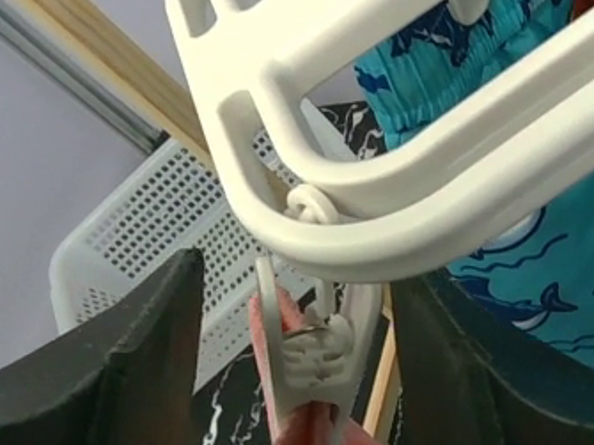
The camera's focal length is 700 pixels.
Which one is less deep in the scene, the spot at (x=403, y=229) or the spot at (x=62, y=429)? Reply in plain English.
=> The nearer one is the spot at (x=62, y=429).
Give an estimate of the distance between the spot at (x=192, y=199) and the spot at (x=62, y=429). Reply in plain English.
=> It's about 0.780 m.
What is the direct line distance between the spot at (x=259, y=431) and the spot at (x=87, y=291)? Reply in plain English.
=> My estimate is 0.272 m.
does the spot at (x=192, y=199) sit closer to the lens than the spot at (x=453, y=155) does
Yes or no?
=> no
